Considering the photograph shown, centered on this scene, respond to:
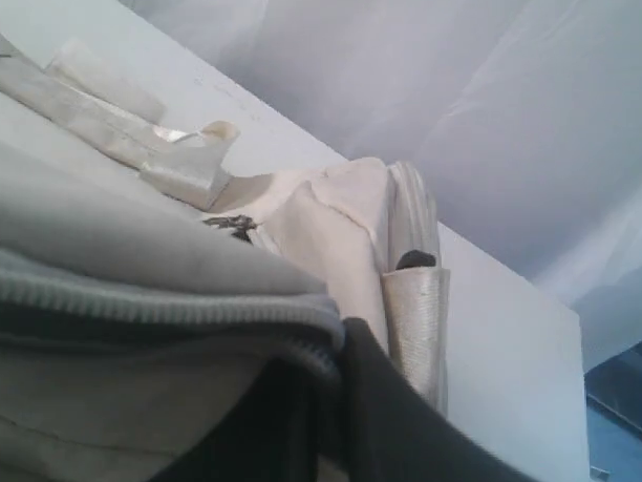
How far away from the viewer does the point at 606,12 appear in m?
0.468

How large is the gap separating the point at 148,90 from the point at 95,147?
13.6 cm

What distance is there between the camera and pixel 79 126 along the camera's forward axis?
0.440 meters

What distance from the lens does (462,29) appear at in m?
0.521

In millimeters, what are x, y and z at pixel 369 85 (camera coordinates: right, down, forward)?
(56, -180, 594)

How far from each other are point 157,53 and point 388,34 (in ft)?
0.877

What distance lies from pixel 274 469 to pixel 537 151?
580 mm

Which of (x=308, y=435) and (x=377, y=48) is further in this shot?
(x=377, y=48)

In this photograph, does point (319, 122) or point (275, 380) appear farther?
point (319, 122)

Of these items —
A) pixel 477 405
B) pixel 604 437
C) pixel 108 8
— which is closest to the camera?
pixel 477 405

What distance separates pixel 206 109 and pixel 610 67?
0.415 m

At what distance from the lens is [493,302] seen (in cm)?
59.4

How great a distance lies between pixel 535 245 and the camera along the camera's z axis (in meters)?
0.651

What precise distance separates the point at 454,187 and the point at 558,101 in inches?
5.99

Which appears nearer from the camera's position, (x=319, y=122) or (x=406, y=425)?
(x=406, y=425)

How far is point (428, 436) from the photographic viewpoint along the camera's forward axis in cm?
7.3

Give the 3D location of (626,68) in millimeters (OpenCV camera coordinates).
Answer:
(292, -164, 493)

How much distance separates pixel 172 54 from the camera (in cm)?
61.1

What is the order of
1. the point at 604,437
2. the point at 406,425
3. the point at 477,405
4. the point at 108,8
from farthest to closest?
the point at 604,437, the point at 108,8, the point at 477,405, the point at 406,425

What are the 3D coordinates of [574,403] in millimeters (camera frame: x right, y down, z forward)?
(262, 168, 548)

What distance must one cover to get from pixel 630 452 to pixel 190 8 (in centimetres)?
168.6

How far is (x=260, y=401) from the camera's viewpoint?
84mm

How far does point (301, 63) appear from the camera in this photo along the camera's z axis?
1.993ft
